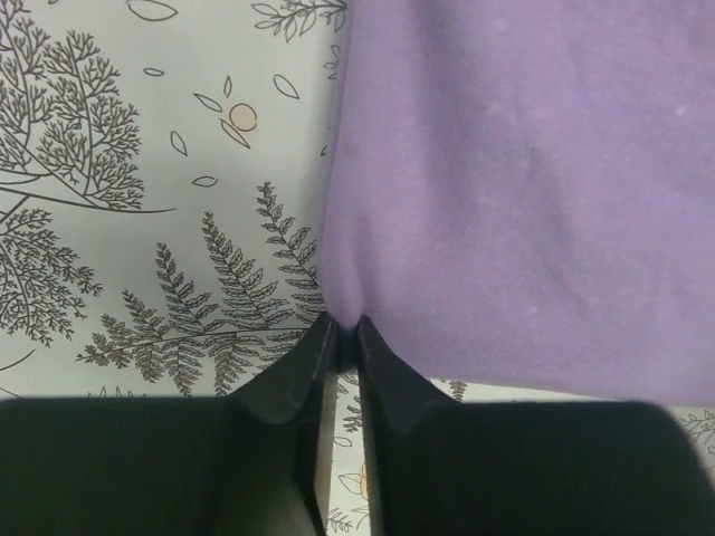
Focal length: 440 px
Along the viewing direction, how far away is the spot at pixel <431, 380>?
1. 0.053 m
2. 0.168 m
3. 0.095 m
2

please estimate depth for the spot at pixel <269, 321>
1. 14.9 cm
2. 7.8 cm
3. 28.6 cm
1

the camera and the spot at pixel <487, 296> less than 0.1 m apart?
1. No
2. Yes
1

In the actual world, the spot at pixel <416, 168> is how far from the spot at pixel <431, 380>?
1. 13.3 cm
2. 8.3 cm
2

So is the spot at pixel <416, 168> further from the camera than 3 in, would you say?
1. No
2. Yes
2

